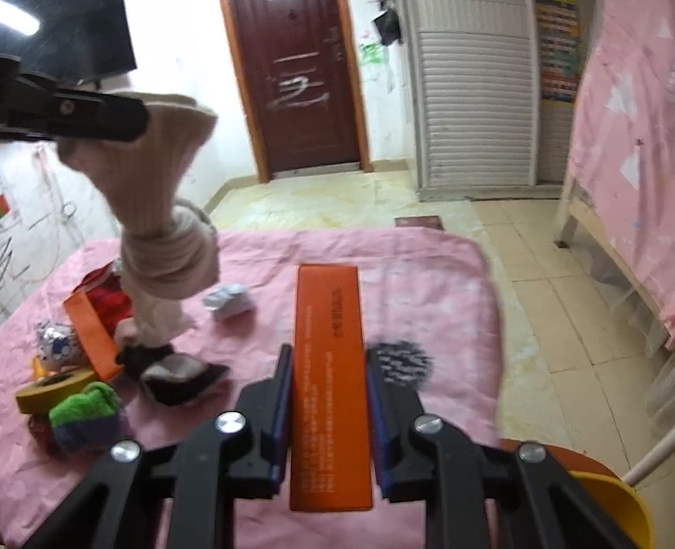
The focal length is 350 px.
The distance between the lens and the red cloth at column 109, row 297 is 26.6 centimeters.
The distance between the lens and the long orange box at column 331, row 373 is 10.4 centimeters.
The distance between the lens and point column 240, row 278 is 32.1 centimeters.
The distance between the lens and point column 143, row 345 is 21.0 centimeters.
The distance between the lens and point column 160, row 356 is 20.5 centimeters.
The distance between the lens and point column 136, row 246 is 14.3 centimeters.
